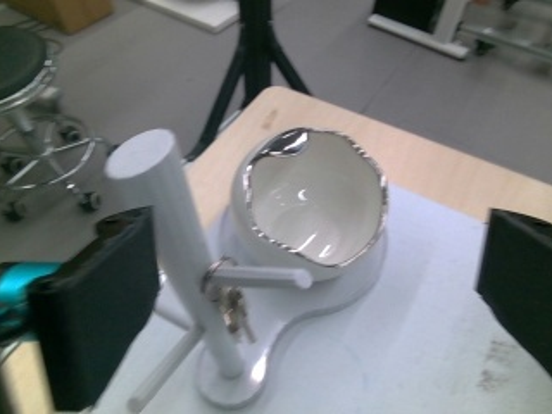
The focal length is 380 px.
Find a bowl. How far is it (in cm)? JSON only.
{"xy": [309, 185], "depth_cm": 36.8}
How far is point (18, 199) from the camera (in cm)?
114.1
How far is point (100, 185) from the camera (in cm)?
122.6
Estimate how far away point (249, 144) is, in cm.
49.5
